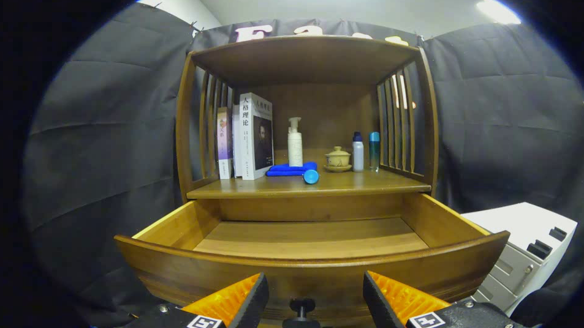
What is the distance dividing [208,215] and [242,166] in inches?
6.77

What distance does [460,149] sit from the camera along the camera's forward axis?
2.737ft

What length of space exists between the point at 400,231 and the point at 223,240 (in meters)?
0.405

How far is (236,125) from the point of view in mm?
555

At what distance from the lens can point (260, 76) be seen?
600mm

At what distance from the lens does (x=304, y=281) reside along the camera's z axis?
14.1cm

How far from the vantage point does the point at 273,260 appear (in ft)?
0.490

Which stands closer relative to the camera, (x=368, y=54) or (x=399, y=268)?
(x=399, y=268)

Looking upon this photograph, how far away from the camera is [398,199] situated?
1.495 ft

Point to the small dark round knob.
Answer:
[301,315]

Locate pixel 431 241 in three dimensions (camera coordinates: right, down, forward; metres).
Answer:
(0.273, 0.166, 0.296)

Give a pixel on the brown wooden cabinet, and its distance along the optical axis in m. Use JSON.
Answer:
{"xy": [307, 61], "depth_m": 0.489}

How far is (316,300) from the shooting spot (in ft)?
0.467

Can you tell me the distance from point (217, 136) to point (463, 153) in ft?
3.907

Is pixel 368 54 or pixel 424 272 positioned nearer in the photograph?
pixel 424 272

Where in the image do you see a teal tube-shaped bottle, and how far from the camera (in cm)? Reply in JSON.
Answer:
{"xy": [374, 150], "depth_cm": 61.0}

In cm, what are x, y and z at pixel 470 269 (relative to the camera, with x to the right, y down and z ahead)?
(19.6, 12.5, 12.1)

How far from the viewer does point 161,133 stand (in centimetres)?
88.9

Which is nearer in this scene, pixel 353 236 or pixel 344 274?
pixel 344 274

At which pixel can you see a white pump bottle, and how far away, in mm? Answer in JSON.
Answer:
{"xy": [295, 142], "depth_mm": 608}

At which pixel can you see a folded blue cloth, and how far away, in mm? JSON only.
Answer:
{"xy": [288, 170], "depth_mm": 576}

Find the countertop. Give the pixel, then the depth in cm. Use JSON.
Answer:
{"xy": [380, 183], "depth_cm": 39.6}

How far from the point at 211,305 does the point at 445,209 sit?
354 millimetres
